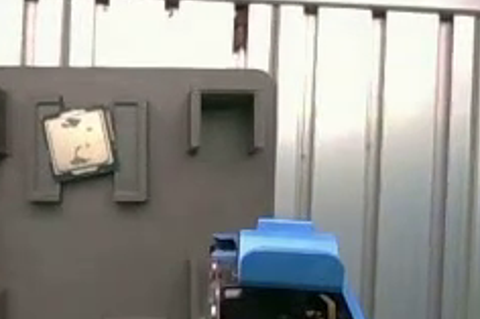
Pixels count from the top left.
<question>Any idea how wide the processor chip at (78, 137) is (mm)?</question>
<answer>34</answer>
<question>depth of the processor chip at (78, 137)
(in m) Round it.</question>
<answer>0.43</answer>
